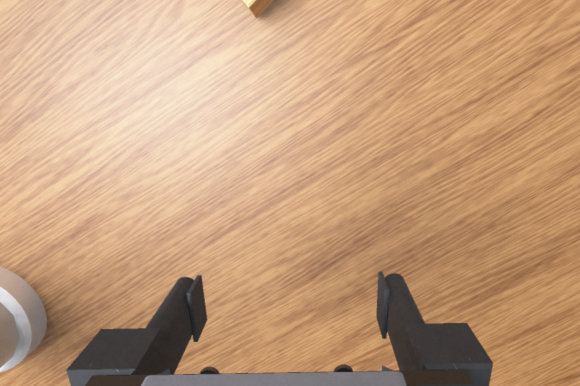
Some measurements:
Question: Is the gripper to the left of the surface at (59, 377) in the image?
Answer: nope

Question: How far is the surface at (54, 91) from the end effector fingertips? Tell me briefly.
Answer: Estimated at 0.219 metres.

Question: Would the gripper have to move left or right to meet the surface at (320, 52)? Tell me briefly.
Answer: Right for the surface at (320, 52).

